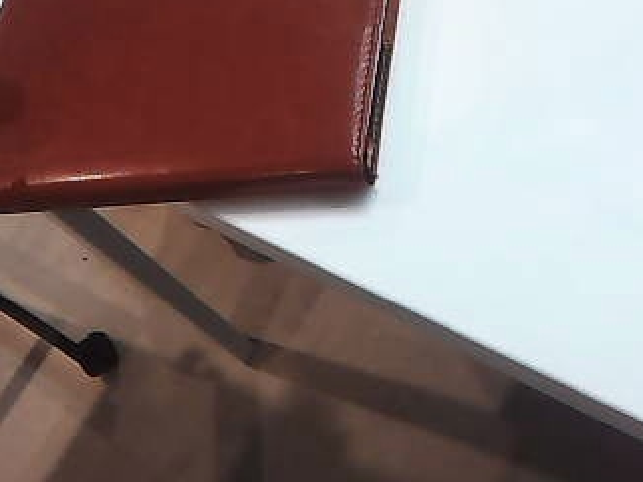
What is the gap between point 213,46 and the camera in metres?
0.396

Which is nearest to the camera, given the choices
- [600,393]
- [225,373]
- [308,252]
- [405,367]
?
[600,393]

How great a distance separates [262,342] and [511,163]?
3.033 ft

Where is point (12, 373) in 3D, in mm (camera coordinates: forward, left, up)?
(1383, 482, -208)

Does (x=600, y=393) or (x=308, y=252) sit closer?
(x=600, y=393)

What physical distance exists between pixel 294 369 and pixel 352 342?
87mm

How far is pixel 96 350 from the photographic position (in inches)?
50.81

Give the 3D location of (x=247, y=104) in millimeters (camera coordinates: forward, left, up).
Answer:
(374, 31, 57)

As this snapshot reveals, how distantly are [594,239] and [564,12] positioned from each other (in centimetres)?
10.0

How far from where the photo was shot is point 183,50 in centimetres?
40.2

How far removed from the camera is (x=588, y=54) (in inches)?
13.73

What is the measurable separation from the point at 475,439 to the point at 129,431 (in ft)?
1.598

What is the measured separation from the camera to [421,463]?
3.544 feet

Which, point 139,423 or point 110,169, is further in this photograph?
point 139,423

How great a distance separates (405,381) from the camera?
3.715 ft

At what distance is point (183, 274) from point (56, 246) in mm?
270

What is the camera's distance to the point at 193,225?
137.2 cm

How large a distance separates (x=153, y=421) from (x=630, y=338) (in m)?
1.032

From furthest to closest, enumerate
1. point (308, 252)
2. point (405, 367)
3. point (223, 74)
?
point (405, 367) > point (223, 74) > point (308, 252)

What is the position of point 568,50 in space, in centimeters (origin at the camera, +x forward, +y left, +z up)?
(35.3, -9.4, 7.3)

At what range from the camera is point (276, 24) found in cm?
38.7

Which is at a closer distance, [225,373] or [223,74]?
[223,74]

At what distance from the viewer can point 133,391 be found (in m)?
1.282
